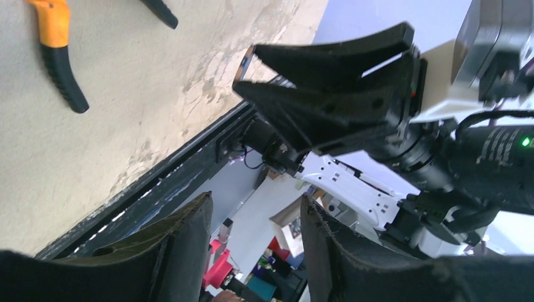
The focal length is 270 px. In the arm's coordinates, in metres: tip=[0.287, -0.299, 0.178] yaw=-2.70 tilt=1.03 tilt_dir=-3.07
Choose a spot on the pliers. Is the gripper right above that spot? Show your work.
Pliers: at (56, 42)
Going straight down, the gripper lands at: (63, 72)
Gap right in the image: about 0.009 m (as if seen from straight overhead; perspective puts the point's pixel left of the landing spot)
Gap up in the image: about 0.019 m
Image right, in the arm's axes = (cos(yaw), sin(yaw)) = (cos(-2.70), sin(-2.70)) = (-0.904, -0.427)
Image up, in the arm's axes = (-sin(yaw), cos(yaw)) = (0.427, -0.904)
Move = gap right * image right + gap up * image up = 0.009 * (-0.904, -0.427) + 0.019 * (0.427, -0.904) = (0.000, -0.021) m
Goal = tip + move = (0.287, -0.299) + (0.000, -0.021) = (0.287, -0.320) m
Distance to move = sqrt(0.000^2 + (-0.021)^2) = 0.021 m
Lined up (within 0.02 m)? 0.021 >= 0.02, so no
